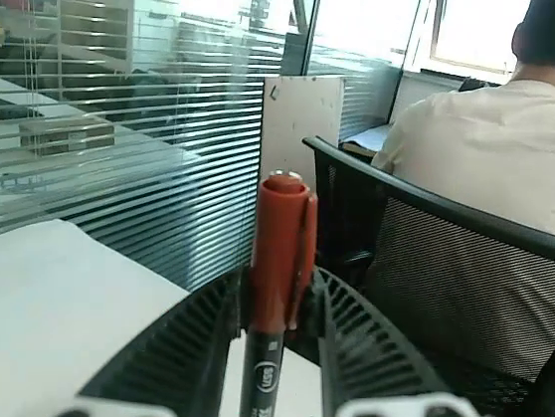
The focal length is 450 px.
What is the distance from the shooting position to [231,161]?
118.9 centimetres

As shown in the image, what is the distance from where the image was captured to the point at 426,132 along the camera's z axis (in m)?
0.81

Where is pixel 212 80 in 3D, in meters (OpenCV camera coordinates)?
(-0.149, -0.294, 1.031)

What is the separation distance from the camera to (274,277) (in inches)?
5.16

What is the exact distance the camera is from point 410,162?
0.83 m

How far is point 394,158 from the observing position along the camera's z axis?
0.88 meters

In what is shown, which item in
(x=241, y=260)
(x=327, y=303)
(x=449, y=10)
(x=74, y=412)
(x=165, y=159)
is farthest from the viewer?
(x=449, y=10)

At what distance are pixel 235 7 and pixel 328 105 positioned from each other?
19.49 inches

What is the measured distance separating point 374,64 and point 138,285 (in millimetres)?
1326

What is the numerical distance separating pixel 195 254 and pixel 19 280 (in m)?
0.58

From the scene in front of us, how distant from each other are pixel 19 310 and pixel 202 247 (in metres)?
0.65

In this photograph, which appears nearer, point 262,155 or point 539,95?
point 539,95

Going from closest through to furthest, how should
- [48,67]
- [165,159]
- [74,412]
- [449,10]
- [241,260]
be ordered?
[74,412] → [48,67] → [165,159] → [241,260] → [449,10]

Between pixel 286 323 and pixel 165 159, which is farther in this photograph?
pixel 165 159

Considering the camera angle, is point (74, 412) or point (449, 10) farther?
point (449, 10)

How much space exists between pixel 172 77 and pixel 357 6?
763 millimetres

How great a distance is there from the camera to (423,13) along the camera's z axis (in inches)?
73.04

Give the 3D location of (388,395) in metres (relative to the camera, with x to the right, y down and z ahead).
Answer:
(0.021, 0.036, 0.086)

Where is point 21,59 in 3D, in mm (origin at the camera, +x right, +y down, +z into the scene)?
(-385, -225, 688)

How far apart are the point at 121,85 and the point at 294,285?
2.653 ft

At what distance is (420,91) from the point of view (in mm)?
1897

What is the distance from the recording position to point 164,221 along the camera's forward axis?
1.06 meters

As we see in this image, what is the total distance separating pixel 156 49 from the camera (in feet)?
2.88
